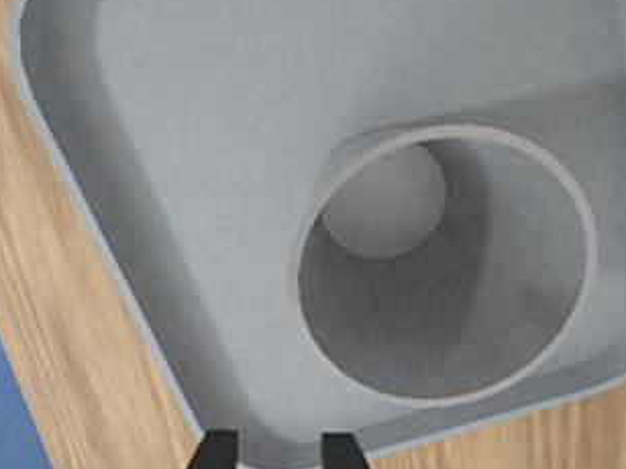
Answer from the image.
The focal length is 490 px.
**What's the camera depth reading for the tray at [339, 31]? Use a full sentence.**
The camera sees the tray at [339, 31] at a depth of 19.7 cm.

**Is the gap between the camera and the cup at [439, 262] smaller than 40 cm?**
Yes

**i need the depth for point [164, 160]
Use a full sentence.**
Point [164, 160] appears at a camera distance of 20.9 cm.

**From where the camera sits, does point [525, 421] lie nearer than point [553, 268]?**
No

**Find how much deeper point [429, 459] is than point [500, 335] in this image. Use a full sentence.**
Behind point [500, 335], at a greater camera distance, sits point [429, 459], by 11.3 cm.

